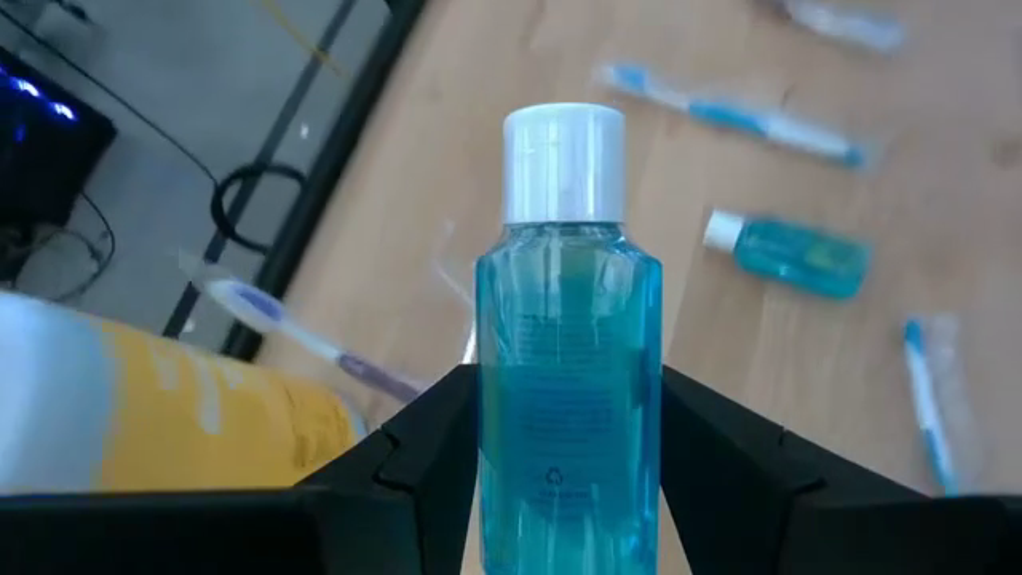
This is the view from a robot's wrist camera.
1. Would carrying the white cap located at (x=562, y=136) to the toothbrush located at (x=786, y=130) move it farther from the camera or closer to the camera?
farther
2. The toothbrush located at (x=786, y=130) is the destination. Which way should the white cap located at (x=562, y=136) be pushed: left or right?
right
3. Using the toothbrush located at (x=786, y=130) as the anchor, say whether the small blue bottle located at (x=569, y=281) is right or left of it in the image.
left
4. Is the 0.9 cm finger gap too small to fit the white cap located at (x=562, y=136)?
yes
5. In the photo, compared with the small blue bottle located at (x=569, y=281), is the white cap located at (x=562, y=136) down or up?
up
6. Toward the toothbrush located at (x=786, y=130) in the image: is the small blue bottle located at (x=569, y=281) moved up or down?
up
